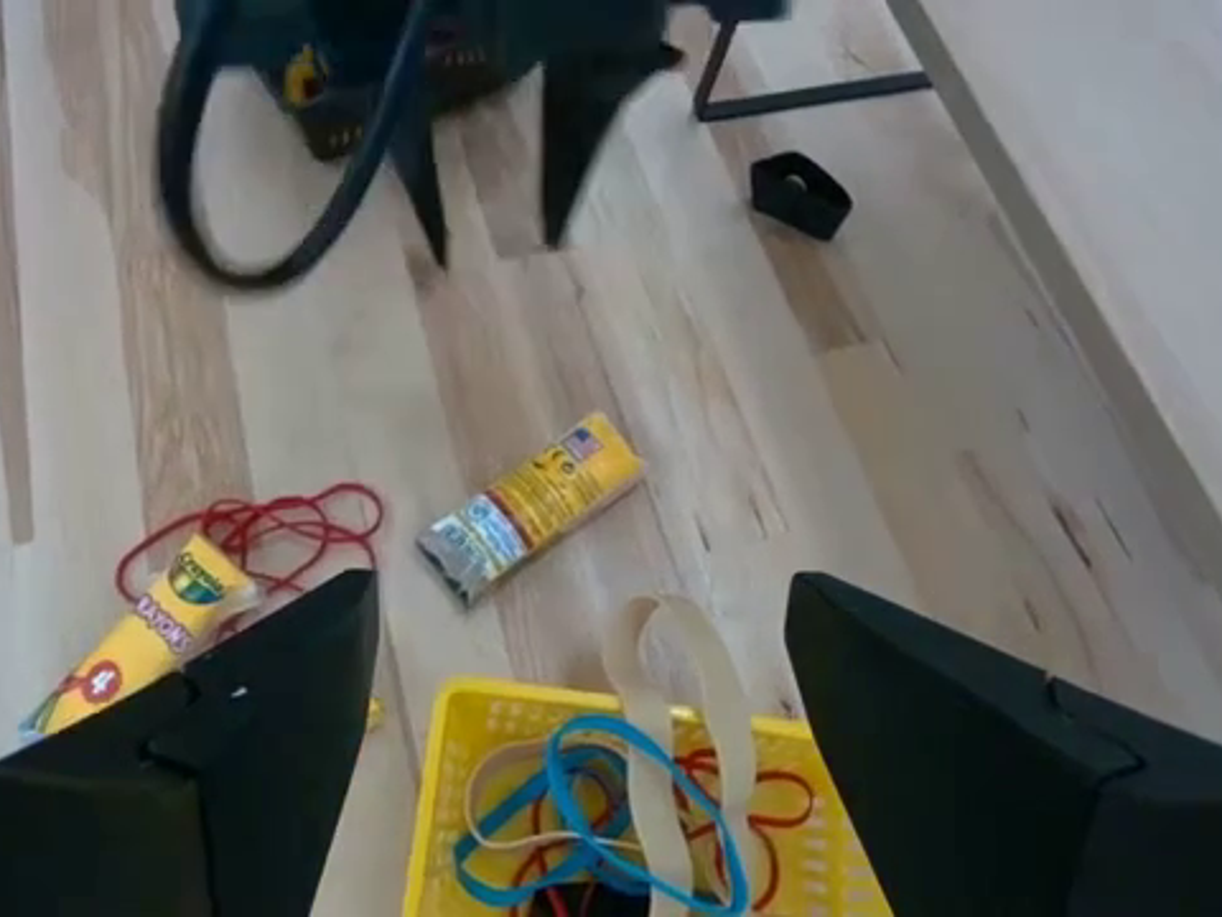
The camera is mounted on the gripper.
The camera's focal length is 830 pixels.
[request] If y grows downward from the top of the photo, does the black clip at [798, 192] have a bigger y than the yellow packet at [584, 472]?
[reply] no
[request] A vertical partition drawn in the image halfway between the black clip and the yellow packet at [584, 472] splits the picture in two. Which part holds the yellow packet at [584, 472]: right or left?
[reply] left
[request] Which side of the black clip, left or right from the camera's view, is nearer to the yellow packet at [584, 472] for a hand to reach in?
[reply] left
[request] If a level laser beam moves upward across the image from its bottom, which of the black clip or the yellow packet at [584, 472] does it cross first?
[reply] the yellow packet
